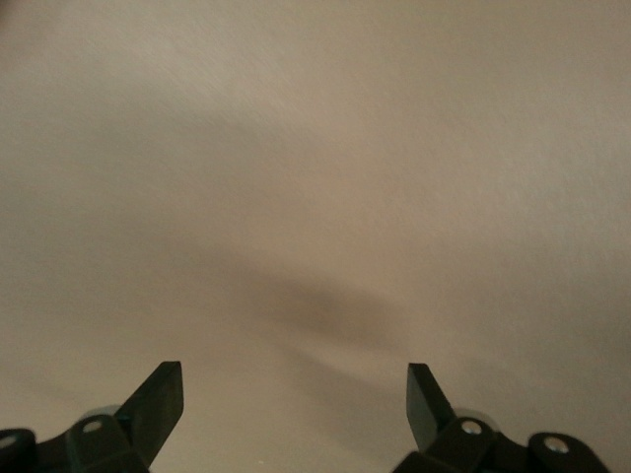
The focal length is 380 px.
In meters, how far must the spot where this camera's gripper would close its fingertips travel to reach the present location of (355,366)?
0.046

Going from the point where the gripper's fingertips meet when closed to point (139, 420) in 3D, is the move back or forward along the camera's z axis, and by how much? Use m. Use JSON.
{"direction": "back", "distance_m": 0.048}

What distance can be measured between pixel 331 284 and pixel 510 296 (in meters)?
0.085

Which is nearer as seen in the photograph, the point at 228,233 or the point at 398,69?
the point at 398,69

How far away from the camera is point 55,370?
0.233 meters

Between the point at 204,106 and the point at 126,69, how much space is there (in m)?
0.046

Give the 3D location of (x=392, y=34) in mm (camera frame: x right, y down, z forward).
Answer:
(33, -92, 169)

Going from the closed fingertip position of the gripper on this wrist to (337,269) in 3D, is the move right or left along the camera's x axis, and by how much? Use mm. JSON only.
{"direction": "right", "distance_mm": 20}

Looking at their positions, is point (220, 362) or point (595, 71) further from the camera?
point (220, 362)

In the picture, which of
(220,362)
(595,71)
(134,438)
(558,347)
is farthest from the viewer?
(220,362)

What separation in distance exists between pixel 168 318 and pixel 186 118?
0.109 meters

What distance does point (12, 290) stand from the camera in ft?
0.747

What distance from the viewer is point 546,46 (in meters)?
0.160

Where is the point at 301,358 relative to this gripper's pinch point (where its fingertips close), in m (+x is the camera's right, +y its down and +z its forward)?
(0.001, 0.000, 0.039)

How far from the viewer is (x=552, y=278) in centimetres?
17.6

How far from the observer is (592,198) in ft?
0.548

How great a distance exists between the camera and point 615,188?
165 millimetres

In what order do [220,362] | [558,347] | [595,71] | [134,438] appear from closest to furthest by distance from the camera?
[134,438] < [595,71] < [558,347] < [220,362]

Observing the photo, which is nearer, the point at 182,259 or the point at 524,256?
the point at 524,256

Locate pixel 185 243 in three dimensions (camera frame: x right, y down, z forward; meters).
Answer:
(-0.071, 0.002, 0.203)

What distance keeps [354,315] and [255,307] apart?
5.2 centimetres

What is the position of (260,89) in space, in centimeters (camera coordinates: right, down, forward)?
(-2.8, -7.3, 18.3)

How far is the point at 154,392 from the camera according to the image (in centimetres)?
12.6

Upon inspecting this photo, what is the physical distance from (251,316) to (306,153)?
0.090m

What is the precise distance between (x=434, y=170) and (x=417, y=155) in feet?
0.035

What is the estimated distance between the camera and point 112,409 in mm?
228

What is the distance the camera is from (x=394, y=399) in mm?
199
